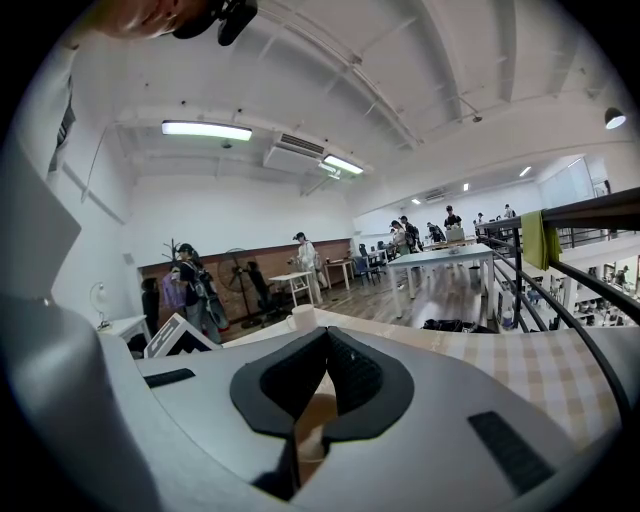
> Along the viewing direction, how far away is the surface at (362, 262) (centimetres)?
The depth is 414.3 cm.
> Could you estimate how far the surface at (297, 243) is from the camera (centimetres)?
The surface at (297, 243) sits about 364.6 cm away.
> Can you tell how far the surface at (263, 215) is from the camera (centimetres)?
Roughly 313.2 cm.
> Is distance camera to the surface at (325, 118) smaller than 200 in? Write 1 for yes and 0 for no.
1
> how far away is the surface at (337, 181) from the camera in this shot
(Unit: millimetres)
It's roughly 4225 mm from the lens.
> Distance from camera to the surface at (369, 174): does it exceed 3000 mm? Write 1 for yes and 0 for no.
1
